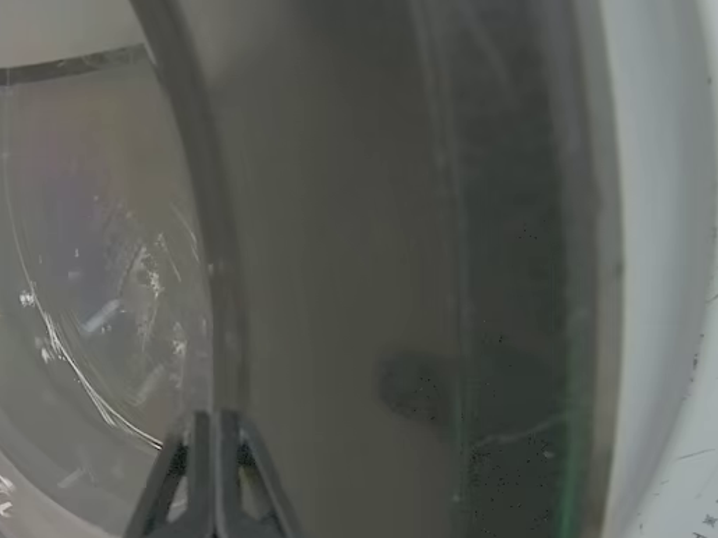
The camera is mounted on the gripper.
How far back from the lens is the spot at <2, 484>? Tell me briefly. I'd say 33cm.
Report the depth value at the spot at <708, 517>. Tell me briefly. Roughly 19cm.
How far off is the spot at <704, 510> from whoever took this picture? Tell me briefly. Approximately 19cm.
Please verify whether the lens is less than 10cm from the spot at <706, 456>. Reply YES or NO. NO
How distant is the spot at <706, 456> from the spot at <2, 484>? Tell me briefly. About 31cm apart.
